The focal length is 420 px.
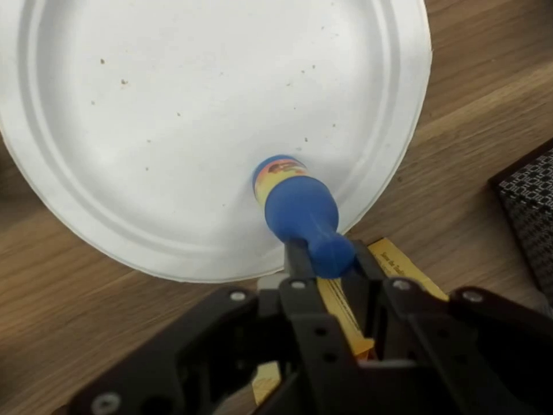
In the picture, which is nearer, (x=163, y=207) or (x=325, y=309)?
(x=325, y=309)

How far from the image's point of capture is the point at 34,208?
0.234 metres

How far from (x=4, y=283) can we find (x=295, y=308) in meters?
0.215

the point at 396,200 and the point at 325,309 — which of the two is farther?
the point at 396,200

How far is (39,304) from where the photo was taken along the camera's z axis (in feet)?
0.836

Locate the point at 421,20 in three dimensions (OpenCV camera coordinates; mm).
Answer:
(73, -95, 220)

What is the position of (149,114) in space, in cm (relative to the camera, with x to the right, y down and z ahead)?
(-6.9, -5.1, 22.7)

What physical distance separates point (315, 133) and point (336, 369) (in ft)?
0.591

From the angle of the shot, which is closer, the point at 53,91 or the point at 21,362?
the point at 53,91

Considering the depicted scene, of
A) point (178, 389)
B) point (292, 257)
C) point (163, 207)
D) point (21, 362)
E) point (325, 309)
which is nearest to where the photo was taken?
point (178, 389)

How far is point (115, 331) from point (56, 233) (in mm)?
77

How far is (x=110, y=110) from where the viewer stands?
22.2 centimetres

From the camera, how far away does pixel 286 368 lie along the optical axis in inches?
4.27

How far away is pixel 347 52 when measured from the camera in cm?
23.5

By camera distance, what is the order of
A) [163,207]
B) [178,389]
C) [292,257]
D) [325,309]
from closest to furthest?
[178,389]
[325,309]
[292,257]
[163,207]

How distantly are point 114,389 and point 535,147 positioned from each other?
0.287m

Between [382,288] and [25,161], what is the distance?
0.183 m

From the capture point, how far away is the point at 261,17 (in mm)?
221

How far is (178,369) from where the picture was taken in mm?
91

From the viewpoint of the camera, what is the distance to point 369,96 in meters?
0.241

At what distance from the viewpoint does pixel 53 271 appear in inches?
9.81

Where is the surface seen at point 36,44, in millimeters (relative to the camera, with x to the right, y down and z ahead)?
(-113, -77, 192)

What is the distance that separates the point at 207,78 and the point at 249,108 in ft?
0.093
